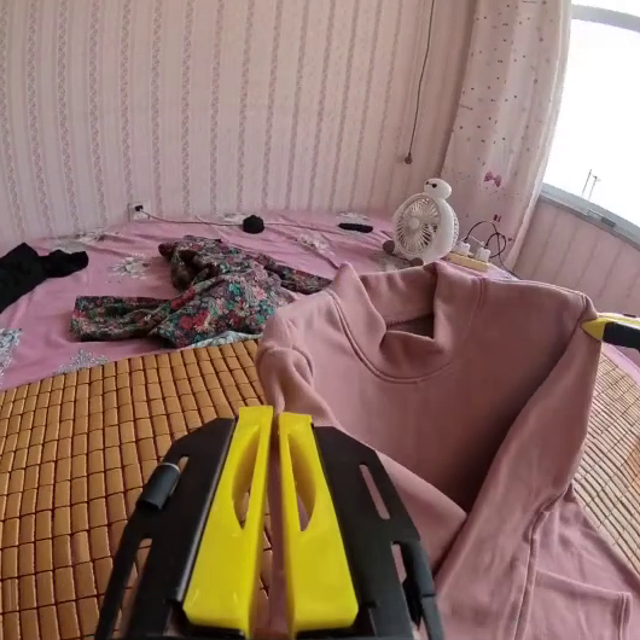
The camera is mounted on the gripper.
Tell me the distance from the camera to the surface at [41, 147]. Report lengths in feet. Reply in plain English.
From where the picture was taken, the surface at [41, 147] is about 4.5 ft away.
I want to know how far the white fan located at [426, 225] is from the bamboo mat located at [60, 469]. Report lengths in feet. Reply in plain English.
The white fan located at [426, 225] and the bamboo mat located at [60, 469] are 4.9 ft apart.
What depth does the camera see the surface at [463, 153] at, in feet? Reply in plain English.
The camera is separated from the surface at [463, 153] by 8.2 ft.
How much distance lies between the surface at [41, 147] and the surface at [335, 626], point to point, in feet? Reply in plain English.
Going straight from the surface at [41, 147] to the surface at [335, 626] covers 7.4 ft.
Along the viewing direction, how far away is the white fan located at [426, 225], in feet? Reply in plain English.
In camera coordinates, the white fan located at [426, 225] has a depth of 4.7 ft.
